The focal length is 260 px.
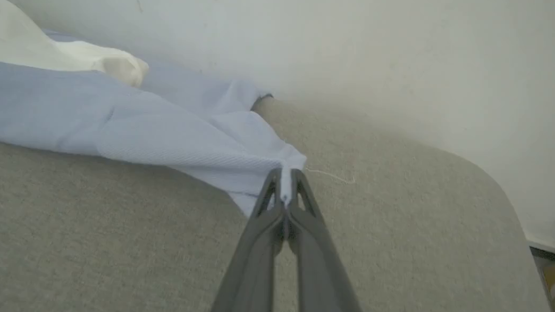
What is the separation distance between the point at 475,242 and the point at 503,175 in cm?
34.7

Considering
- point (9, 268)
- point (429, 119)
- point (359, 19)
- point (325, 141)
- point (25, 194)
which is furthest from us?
point (429, 119)

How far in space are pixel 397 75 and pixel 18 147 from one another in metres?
0.45

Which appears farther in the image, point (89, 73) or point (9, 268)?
point (89, 73)

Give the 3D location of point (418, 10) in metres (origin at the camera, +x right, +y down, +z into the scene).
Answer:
(0.175, -0.181, 0.309)

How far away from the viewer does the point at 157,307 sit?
169 mm

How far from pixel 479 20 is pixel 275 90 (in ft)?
1.01

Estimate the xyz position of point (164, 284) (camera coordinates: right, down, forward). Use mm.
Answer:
(-74, 85, 177)

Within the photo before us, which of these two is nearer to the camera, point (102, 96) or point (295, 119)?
point (102, 96)

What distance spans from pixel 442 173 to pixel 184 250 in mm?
292

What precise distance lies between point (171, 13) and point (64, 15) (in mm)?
221

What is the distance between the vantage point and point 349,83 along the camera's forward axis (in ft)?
1.37

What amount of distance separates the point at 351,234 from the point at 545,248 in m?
0.71

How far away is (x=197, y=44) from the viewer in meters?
0.43

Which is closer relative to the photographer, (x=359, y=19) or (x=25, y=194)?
(x=25, y=194)

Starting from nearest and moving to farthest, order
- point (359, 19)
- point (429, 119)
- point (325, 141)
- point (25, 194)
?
1. point (25, 194)
2. point (325, 141)
3. point (359, 19)
4. point (429, 119)

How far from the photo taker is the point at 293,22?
36.1 centimetres

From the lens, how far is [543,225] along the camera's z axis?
56.8 centimetres

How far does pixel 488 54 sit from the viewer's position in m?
0.33

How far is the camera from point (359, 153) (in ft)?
0.98

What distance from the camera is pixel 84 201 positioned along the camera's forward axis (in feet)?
0.65

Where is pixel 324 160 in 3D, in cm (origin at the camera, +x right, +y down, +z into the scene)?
(4.9, 0.5, 27.6)

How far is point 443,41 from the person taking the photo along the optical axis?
33.1cm
